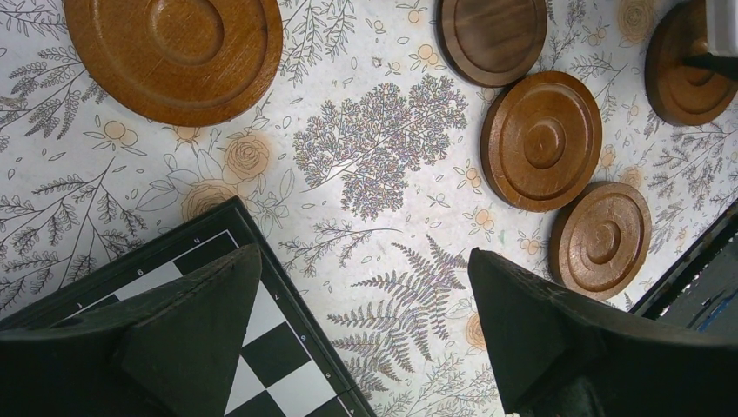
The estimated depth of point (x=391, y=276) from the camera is 285 mm.
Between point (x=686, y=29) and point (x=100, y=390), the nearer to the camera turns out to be point (x=100, y=390).
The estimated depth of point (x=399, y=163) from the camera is 271 mm.
